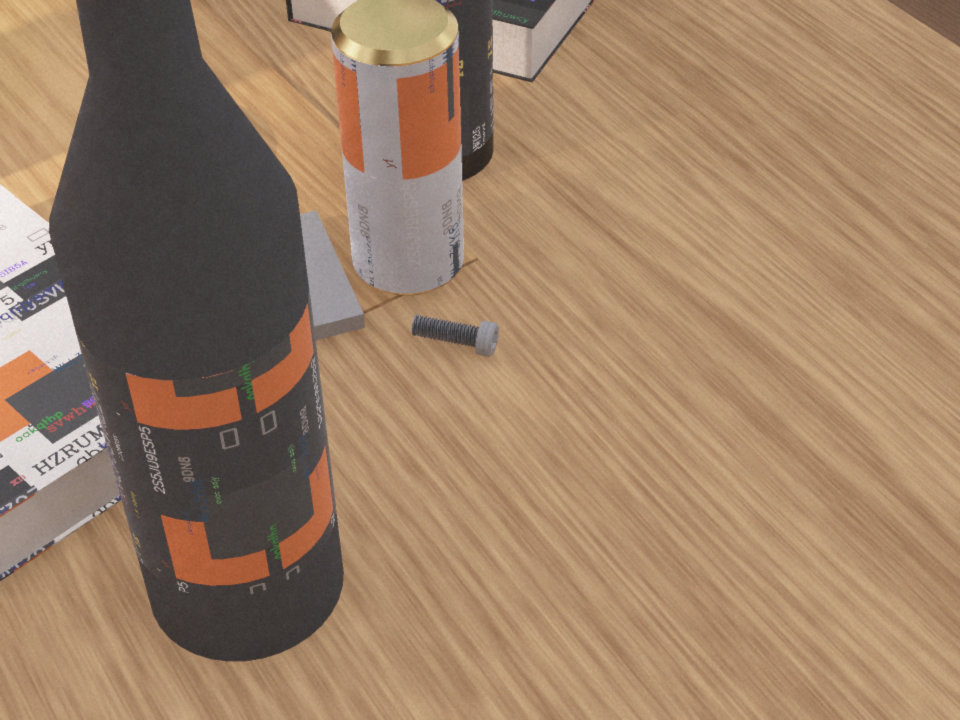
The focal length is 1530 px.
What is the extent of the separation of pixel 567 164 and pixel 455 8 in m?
0.117

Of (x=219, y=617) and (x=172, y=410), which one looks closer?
(x=172, y=410)

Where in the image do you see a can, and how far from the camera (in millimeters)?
(401,142), 648 millimeters

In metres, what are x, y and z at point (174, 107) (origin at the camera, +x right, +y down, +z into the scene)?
(-0.085, -0.070, 0.426)

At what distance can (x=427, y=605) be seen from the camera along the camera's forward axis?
1.940 feet

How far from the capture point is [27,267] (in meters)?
0.683

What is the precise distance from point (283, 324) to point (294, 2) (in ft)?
1.472

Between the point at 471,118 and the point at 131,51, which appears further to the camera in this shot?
the point at 471,118

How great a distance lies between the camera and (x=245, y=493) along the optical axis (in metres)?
0.510

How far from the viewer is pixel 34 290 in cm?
67.2

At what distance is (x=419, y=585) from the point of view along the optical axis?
0.598 m

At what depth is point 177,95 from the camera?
0.426 m

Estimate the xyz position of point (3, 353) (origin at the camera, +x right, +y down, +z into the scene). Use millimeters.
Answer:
(-200, -3, 644)

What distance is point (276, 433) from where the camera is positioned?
1.644ft

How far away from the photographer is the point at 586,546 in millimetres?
611

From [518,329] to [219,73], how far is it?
261 millimetres

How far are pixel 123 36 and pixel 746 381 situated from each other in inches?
13.92

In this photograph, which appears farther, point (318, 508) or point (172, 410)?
point (318, 508)
